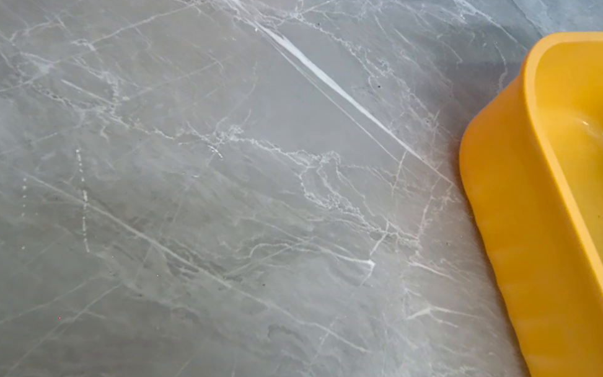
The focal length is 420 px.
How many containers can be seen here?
Just one.
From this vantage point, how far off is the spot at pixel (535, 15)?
Roughly 0.313 m.
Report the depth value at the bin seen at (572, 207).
Roughly 0.162 m.
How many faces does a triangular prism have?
Five faces.
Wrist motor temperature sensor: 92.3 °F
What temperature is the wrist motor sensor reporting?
92.3 °F
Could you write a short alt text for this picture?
A yellow container sits at the right edge of a grey, marble-patterned surface with white veins.
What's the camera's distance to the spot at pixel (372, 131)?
Roughly 0.227 m.
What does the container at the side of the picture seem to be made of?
It seems to be made of smooth plastic.
